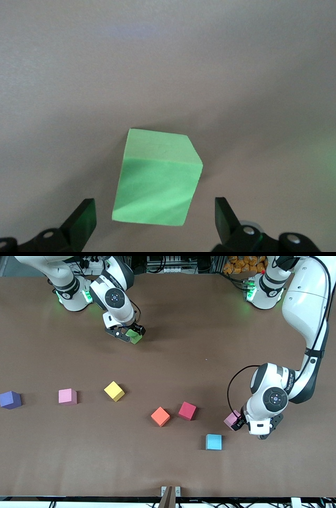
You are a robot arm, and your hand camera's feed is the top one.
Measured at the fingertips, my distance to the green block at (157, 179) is 1.2 in.
